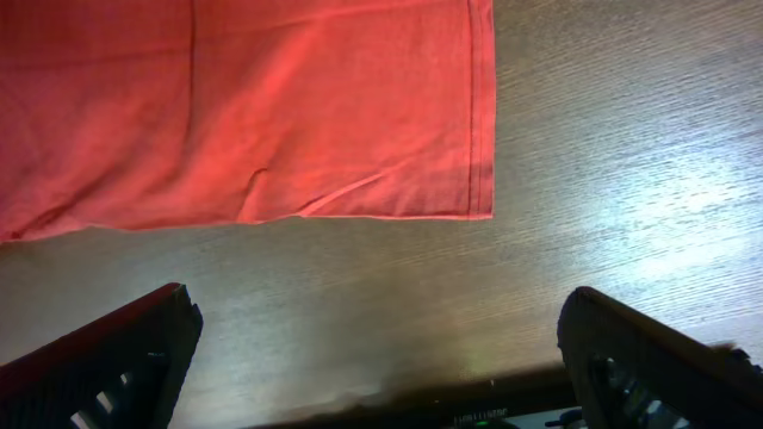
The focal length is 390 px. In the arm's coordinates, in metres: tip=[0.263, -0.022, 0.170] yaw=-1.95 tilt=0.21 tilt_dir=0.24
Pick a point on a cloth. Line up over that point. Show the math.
Cloth: pixel (203, 112)
Where the gripper would land: (411, 195)
Offset right in the image ~ -0.146 m
Offset up in the image ~ 0.057 m
Image right, in the arm's axes = (cos(yaw), sin(yaw)) = (cos(-1.95), sin(-1.95)) = (-0.370, -0.929)
Image up, in the arm's axes = (-sin(yaw), cos(yaw)) = (0.929, -0.370)
Move = offset right * image right + offset up * image up = -0.146 * (-0.370, -0.929) + 0.057 * (0.929, -0.370) = (0.107, 0.115) m
Goal = tip + move = (0.263, -0.022) + (0.107, 0.115) = (0.370, 0.093) m
Distance to move = sqrt(0.107**2 + 0.115**2) = 0.157 m
Lined up already (within 0.02 m)? 0.157 >= 0.02, so no
